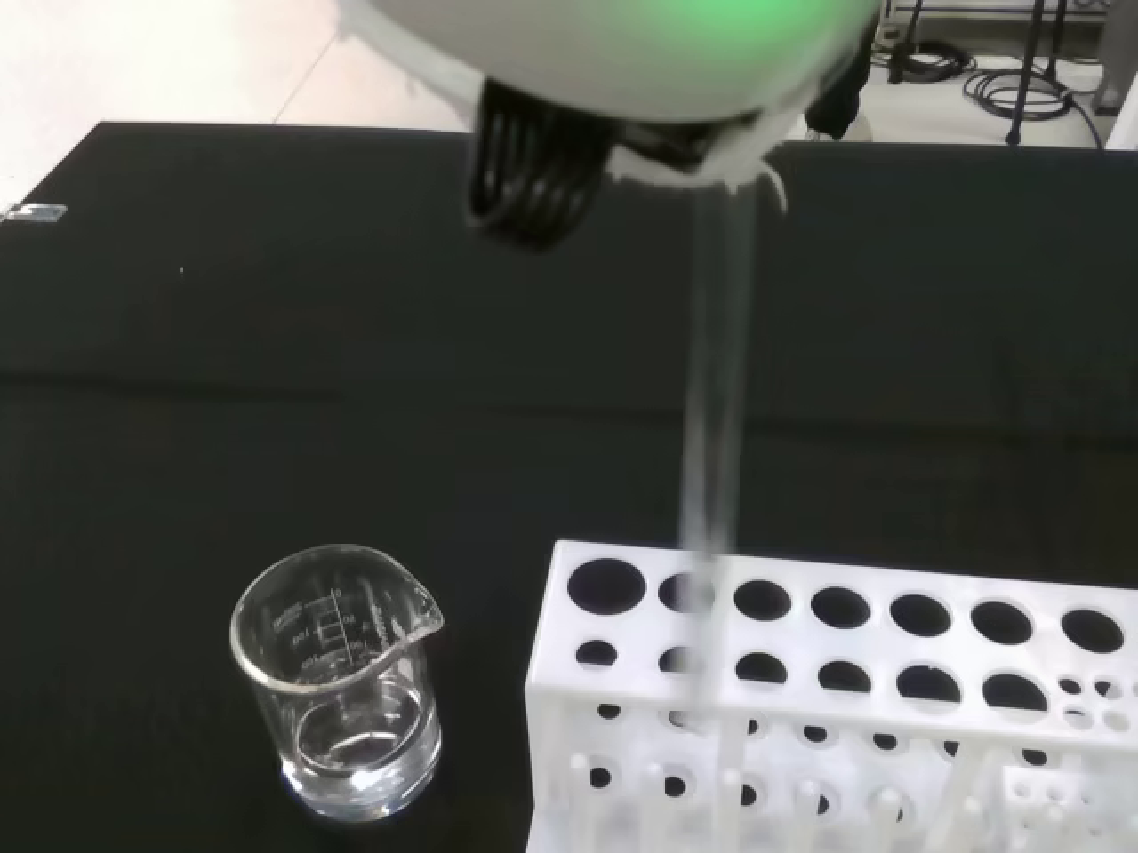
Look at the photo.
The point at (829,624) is 2.9 in above the table.
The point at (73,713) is 0.0 in above the table.
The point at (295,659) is 1.9 in above the table.
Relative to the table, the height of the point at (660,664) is 3.2 in.
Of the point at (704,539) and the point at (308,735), the point at (704,539) is lower.
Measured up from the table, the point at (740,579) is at 3.5 in.
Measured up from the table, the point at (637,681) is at 3.5 in.
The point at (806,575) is 3.5 in above the table.
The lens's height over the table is 16.2 in.
